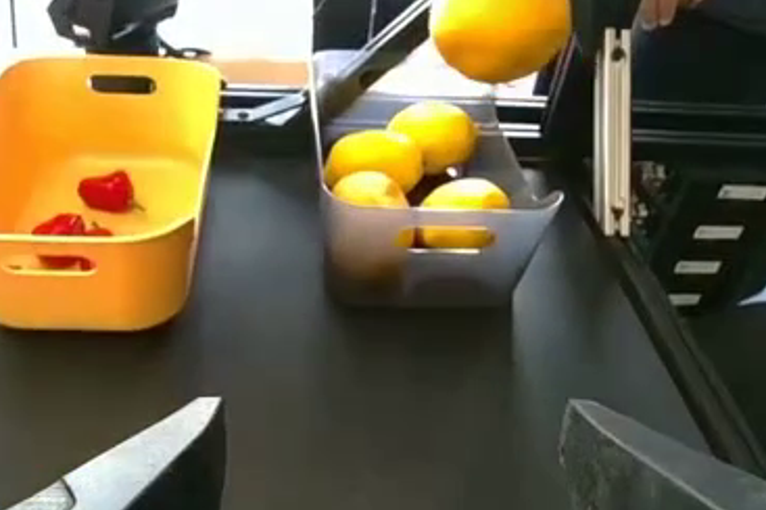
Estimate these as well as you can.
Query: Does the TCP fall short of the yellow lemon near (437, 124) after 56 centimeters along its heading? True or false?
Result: false
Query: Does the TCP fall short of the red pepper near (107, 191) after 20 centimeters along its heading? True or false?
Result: true
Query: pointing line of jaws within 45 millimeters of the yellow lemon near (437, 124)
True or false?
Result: false
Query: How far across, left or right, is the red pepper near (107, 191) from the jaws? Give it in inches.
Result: 6.5 inches to the left
